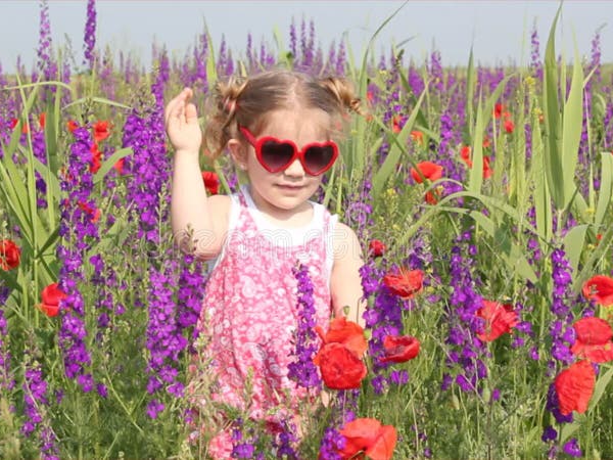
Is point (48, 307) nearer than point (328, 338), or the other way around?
point (328, 338)

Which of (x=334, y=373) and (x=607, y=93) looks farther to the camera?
(x=607, y=93)

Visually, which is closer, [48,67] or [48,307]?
[48,307]

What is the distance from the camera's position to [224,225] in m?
3.16

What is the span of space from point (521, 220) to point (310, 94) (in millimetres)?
816

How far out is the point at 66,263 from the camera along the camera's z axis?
278cm

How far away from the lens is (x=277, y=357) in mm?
2995

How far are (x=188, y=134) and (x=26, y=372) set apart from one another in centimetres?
86

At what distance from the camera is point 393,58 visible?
191 inches

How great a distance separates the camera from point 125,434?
2.81 m

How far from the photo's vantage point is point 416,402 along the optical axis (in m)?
2.91

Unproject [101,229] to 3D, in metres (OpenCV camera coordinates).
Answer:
(-0.72, 0.00, 3.35)

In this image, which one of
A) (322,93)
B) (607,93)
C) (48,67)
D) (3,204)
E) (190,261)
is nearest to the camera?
(190,261)

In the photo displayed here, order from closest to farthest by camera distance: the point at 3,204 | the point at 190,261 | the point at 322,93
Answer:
the point at 190,261 → the point at 322,93 → the point at 3,204

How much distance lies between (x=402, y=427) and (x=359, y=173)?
797mm

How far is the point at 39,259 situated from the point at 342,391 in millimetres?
1570

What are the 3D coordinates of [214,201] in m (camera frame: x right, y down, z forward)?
(-0.31, -0.09, 3.19)

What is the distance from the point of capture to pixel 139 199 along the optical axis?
3056 mm

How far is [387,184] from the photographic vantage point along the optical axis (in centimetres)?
468

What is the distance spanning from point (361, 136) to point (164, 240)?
1.21m

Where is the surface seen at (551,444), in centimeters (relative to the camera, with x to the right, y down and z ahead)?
(70, 61, 275)

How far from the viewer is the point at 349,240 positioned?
3.24 m

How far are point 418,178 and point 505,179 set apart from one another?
4.21ft
